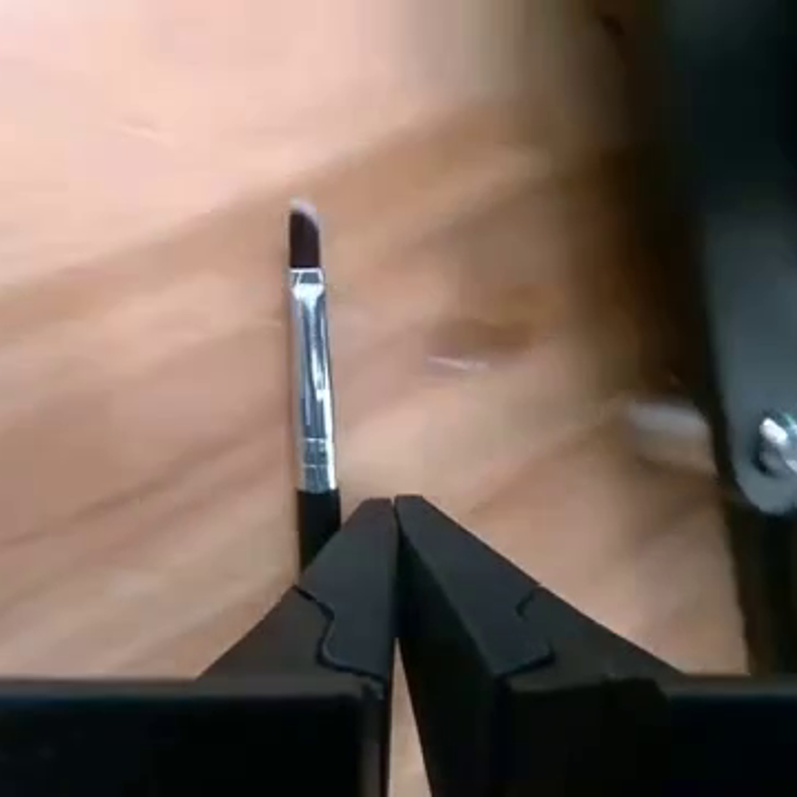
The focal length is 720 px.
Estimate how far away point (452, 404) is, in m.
0.112
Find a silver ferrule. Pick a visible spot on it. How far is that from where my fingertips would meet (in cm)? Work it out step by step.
Where the fingertips would meet: at (400, 519), depth: about 10.9 cm
Silver ferrule: at (308, 284), depth: about 10.0 cm
Forward = object depth - fingertip depth = 10.0 - 10.9 = -0.9 cm
Right of the fingertips: about -1.4 cm
Down from the fingertips: about -3.4 cm
Straight-line distance = sqrt(forward^2 + right^2 + down^2) = sqrt((-0.9)^2 + (-1.4)^2 + (-3.4)^2) = 3.8 cm
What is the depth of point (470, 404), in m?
0.113
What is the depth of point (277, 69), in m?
0.095
